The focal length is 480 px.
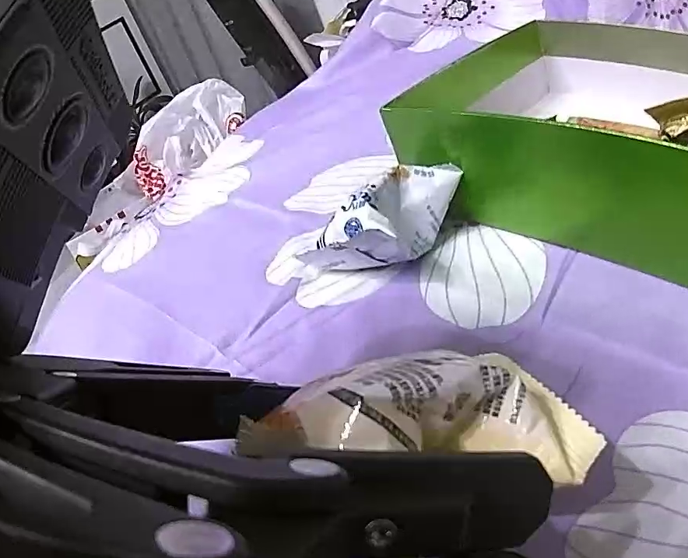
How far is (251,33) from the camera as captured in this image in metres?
1.277

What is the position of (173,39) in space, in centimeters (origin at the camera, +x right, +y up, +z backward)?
(-80.1, 114.9, -194.6)

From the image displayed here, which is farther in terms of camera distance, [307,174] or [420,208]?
[307,174]

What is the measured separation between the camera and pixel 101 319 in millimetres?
327

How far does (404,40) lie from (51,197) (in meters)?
0.593

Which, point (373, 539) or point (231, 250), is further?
point (231, 250)

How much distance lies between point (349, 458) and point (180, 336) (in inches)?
8.94

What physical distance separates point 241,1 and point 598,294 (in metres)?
1.373

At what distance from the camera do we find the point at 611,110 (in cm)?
31.9

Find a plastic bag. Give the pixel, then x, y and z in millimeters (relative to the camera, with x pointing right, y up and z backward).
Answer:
(191, 134), at (-282, 274, -826)

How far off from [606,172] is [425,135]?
10.1 cm

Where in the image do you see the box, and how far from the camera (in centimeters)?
[650, 211], 17.3 centimeters

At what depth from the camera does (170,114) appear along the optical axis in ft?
2.664

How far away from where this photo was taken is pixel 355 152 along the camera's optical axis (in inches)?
15.13

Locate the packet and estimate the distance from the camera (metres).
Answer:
[432,402], 0.103 metres

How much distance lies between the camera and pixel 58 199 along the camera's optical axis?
104 millimetres

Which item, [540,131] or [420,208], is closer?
[540,131]

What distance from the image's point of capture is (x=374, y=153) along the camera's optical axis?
0.372m

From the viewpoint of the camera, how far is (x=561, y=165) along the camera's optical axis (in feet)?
0.638

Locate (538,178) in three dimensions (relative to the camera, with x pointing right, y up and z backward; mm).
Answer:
(90, 50, -210)
